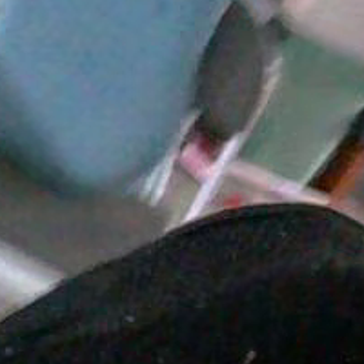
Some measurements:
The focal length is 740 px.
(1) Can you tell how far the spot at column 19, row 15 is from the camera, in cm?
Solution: 101.8 cm.
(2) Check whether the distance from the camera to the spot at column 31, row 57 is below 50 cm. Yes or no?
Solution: No.
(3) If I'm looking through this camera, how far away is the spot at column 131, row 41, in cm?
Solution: 104.8 cm.
